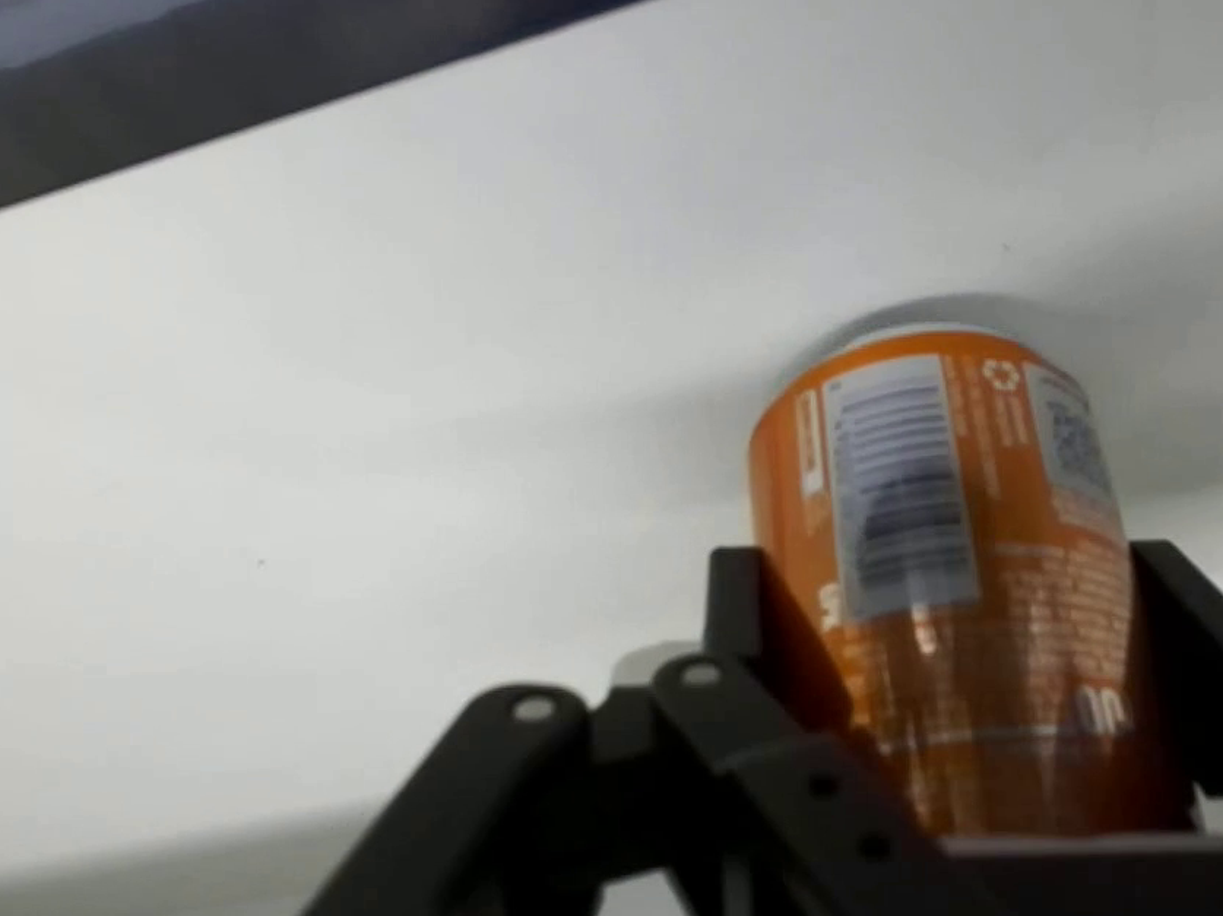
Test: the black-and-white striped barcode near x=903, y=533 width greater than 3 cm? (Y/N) N.
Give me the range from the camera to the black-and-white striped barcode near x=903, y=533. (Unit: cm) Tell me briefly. 14.0 cm or so.
